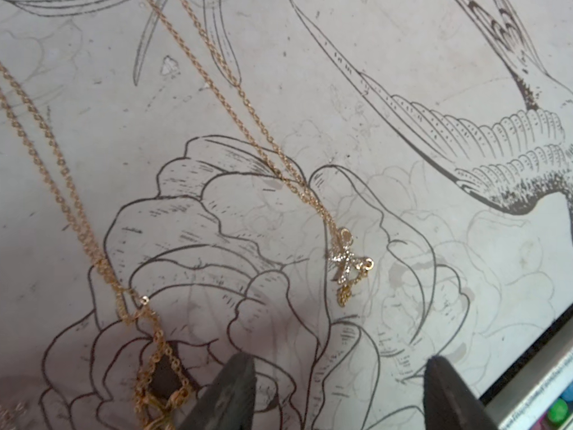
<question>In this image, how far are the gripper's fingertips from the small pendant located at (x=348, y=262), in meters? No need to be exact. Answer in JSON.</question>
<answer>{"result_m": 0.04}</answer>
